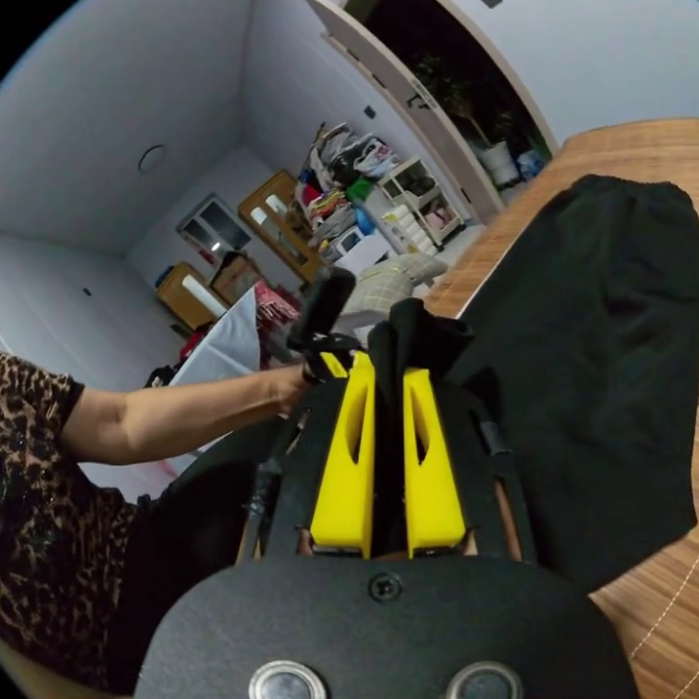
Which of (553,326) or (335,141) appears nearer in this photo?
(553,326)

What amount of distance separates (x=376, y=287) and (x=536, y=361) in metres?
0.84

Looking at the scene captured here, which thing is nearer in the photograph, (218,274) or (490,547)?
(490,547)

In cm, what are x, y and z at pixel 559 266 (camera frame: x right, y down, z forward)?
(28.8, -12.7, 30.2)

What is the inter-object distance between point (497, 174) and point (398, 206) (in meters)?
1.58

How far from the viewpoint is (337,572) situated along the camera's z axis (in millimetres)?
43

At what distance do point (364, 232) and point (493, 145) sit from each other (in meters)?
2.23

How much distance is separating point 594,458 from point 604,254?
259 mm

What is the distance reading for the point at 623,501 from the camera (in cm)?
11.4

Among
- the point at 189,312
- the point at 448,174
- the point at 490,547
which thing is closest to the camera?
the point at 490,547

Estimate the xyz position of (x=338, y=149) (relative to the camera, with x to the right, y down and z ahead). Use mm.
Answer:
(-190, -2173, 2566)

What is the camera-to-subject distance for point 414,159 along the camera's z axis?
238.0cm

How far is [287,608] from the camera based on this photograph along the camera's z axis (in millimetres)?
37

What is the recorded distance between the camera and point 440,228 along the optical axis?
2665mm

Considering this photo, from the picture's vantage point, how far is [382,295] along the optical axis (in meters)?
1.01

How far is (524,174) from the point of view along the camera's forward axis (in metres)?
2.58

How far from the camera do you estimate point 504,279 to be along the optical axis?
1.197ft

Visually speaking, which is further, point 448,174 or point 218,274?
point 218,274

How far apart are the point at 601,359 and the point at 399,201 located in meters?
2.86

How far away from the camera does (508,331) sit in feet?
1.04

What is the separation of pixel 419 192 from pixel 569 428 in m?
2.91

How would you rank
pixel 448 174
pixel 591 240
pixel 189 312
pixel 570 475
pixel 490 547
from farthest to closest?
pixel 189 312 > pixel 448 174 > pixel 591 240 > pixel 570 475 > pixel 490 547

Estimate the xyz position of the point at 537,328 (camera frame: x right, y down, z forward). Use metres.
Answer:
(0.231, -0.032, 0.285)
